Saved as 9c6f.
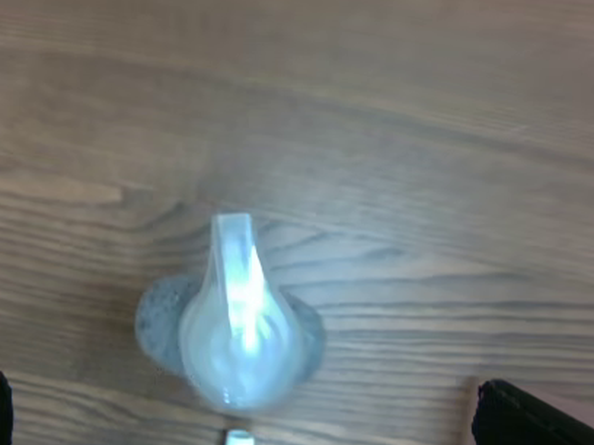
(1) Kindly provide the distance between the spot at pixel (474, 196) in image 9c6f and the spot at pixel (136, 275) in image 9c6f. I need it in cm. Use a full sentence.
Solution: Between the spot at pixel (474, 196) in image 9c6f and the spot at pixel (136, 275) in image 9c6f, the distance is 23.2 centimetres.
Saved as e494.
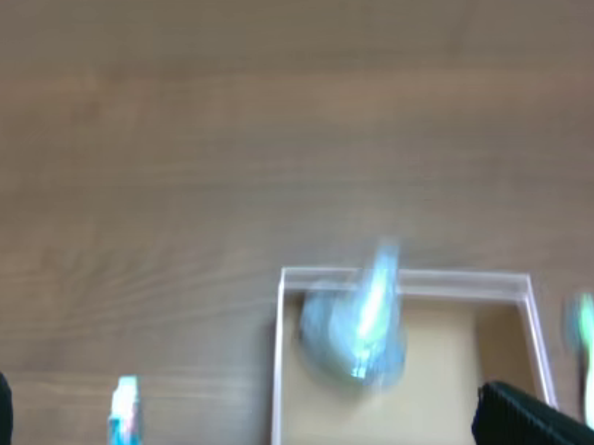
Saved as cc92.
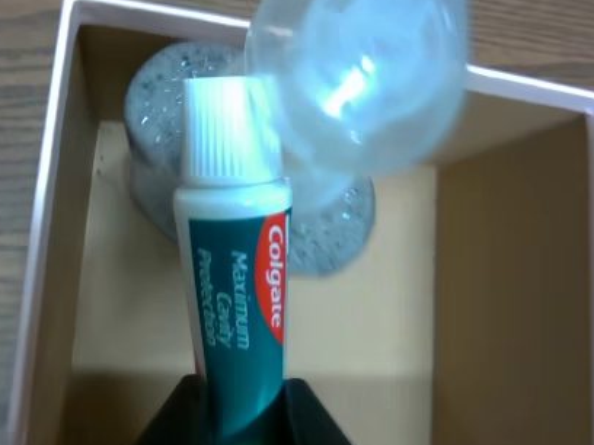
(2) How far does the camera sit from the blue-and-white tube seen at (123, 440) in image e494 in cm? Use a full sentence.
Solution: Along the camera's viewing axis, the blue-and-white tube seen at (123, 440) in image e494 is 38.7 centimetres out.
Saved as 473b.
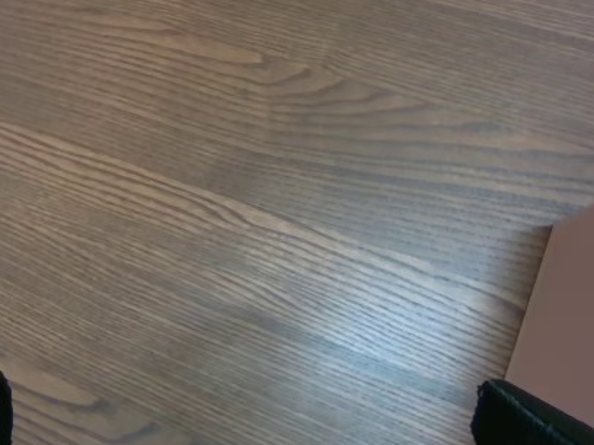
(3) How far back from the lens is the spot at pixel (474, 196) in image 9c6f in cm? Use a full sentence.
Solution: The spot at pixel (474, 196) in image 9c6f appears at a camera distance of 33.7 centimetres.
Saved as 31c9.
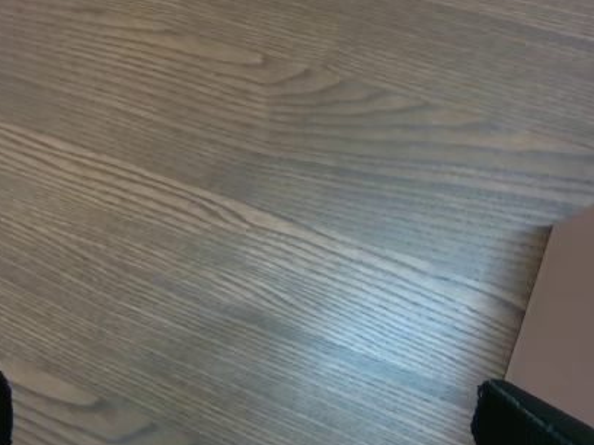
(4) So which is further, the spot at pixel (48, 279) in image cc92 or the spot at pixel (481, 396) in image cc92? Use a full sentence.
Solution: From the camera's viewpoint, the farther of the spot at pixel (48, 279) in image cc92 and the spot at pixel (481, 396) in image cc92 is the spot at pixel (481, 396) in image cc92.
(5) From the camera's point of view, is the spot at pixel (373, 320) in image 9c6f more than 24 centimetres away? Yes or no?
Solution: yes
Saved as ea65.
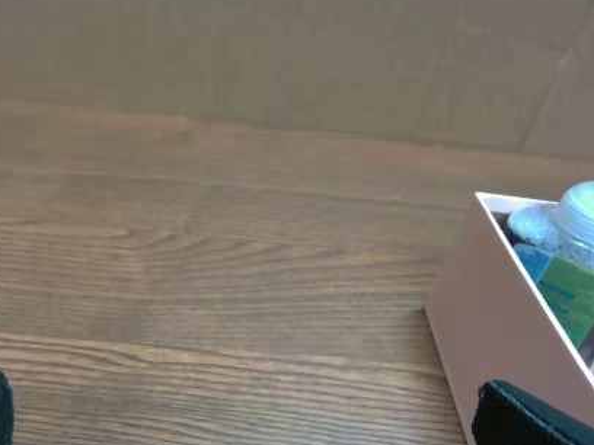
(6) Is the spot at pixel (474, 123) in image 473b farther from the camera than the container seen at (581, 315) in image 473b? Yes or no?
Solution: yes
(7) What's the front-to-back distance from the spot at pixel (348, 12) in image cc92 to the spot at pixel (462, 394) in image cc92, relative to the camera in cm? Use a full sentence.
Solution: The extra depth of the spot at pixel (462, 394) in image cc92 over the spot at pixel (348, 12) in image cc92 is 16.5 centimetres.
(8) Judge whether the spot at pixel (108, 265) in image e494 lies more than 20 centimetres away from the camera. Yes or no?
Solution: yes
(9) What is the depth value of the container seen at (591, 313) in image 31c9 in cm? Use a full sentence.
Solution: The picture puts the container seen at (591, 313) in image 31c9 at a depth of 25.2 centimetres.
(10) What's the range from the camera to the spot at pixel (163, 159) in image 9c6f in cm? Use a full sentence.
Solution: The spot at pixel (163, 159) in image 9c6f lies at roughly 30.2 centimetres from the camera.
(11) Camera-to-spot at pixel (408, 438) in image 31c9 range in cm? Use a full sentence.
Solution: The distance between the lens and the spot at pixel (408, 438) in image 31c9 is 30.2 centimetres.
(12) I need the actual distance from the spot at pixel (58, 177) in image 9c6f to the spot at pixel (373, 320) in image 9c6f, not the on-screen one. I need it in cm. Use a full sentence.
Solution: The spot at pixel (58, 177) in image 9c6f and the spot at pixel (373, 320) in image 9c6f sit about 22.2 centimetres from each other.
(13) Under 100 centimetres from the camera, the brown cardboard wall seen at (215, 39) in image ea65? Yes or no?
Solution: yes
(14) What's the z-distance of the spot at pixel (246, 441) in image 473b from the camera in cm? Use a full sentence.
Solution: In camera coordinates, the spot at pixel (246, 441) in image 473b has a depth of 29.8 centimetres.
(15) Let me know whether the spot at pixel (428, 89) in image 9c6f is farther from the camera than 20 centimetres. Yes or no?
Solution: yes
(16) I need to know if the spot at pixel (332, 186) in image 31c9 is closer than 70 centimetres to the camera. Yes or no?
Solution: yes
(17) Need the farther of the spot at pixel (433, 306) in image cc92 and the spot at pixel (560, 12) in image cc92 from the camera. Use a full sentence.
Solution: Ranking the spot at pixel (433, 306) in image cc92 and the spot at pixel (560, 12) in image cc92 by depth, the farther comes out as the spot at pixel (560, 12) in image cc92.
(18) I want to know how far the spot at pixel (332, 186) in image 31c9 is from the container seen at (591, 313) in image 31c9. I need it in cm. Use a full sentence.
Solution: The straight-line distance between the spot at pixel (332, 186) in image 31c9 and the container seen at (591, 313) in image 31c9 is 17.2 centimetres.
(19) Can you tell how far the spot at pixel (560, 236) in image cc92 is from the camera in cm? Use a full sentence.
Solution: The range from the camera to the spot at pixel (560, 236) in image cc92 is 19.0 centimetres.
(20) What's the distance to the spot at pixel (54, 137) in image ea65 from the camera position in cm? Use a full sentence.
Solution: Seen from the camera, the spot at pixel (54, 137) in image ea65 lies at a depth of 50.1 centimetres.
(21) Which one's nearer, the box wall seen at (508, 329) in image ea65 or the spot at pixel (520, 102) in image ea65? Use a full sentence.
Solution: Comparing the box wall seen at (508, 329) in image ea65 with the spot at pixel (520, 102) in image ea65, the nearer to the camera is the box wall seen at (508, 329) in image ea65.
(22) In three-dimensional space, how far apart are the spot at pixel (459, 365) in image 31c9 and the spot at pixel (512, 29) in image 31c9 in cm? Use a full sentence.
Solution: The spot at pixel (512, 29) in image 31c9 lies at a distance from the spot at pixel (459, 365) in image 31c9 of about 26.3 centimetres.
